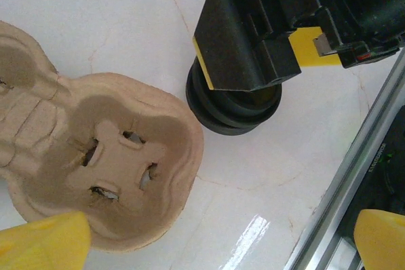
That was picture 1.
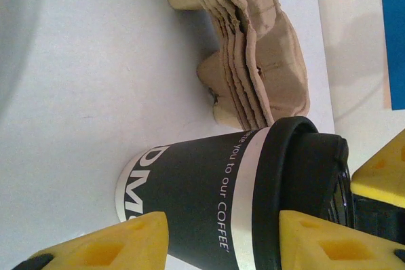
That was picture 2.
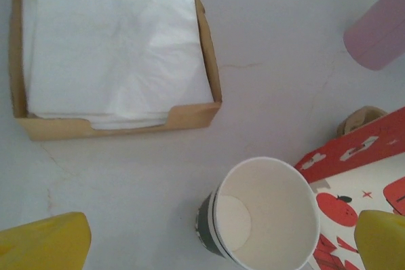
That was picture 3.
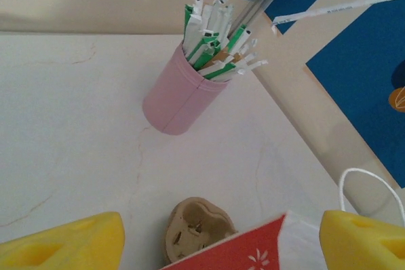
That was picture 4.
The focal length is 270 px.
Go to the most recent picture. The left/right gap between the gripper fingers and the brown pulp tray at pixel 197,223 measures 1.3 in left.
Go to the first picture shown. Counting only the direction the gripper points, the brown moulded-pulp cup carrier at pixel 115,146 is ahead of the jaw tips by 4.4 in.
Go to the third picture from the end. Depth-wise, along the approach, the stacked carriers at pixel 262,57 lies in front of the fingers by 7.8 in.
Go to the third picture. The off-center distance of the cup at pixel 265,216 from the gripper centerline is 1.8 in right.
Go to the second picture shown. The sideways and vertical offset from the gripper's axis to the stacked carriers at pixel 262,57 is 1.6 in right and 0.7 in up.
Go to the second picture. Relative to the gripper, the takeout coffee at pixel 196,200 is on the left.
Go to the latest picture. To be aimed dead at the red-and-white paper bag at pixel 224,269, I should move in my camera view down.
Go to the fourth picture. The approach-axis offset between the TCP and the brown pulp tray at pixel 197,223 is 9.2 in.
